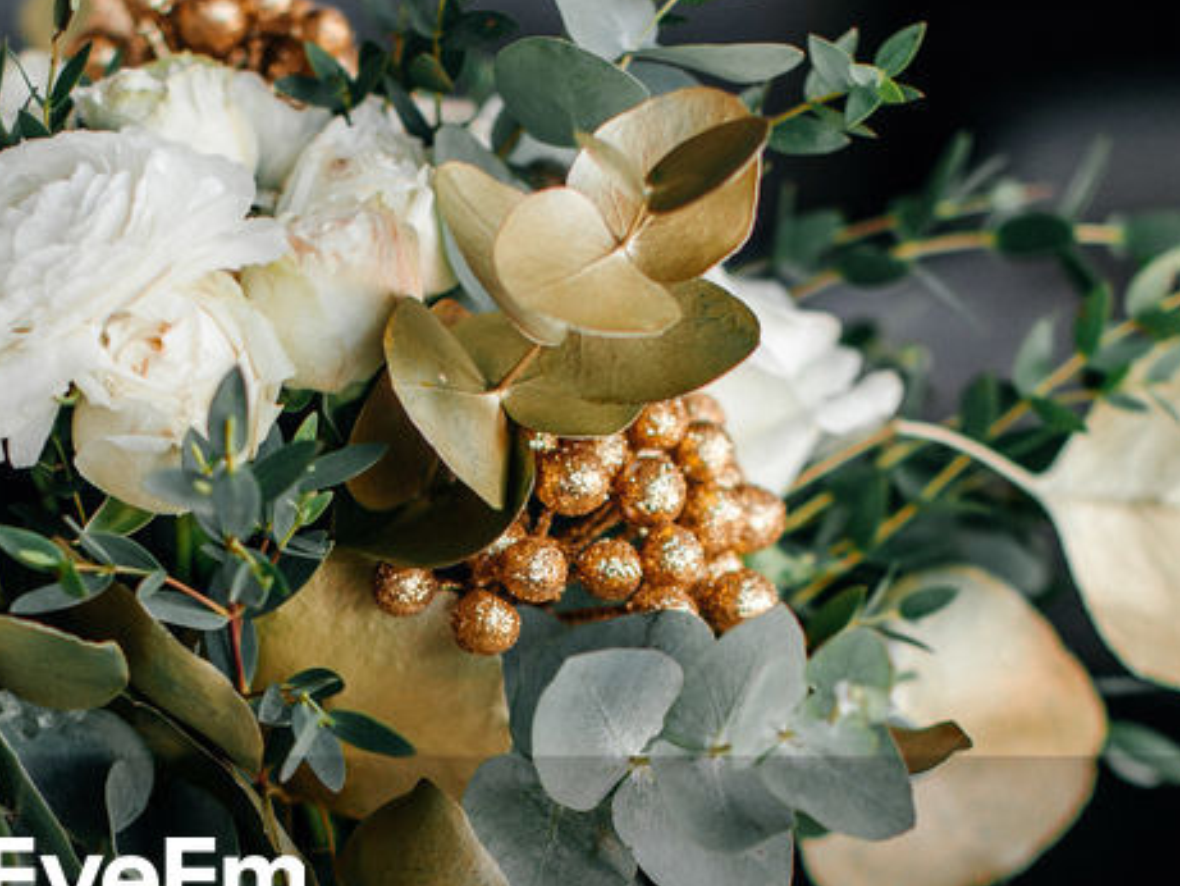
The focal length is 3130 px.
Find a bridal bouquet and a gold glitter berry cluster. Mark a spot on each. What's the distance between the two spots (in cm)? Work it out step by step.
Bridal bouquet: at (218, 641), depth ≈ 49.5 cm
Gold glitter berry cluster: at (615, 533), depth ≈ 49.3 cm
Offset in the image plane ≈ 6.5 cm
Depth offset = 49.5 - 49.3 = 0.2 cm
Total distance = √(offset in the image plane² + depth offset²) = √(6.5² + 0.2²) = 6.5 cm
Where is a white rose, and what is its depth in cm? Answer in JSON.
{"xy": [72, 300], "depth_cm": 45.4}
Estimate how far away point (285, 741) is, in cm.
49.4
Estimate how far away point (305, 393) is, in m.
0.489
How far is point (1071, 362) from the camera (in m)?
0.616
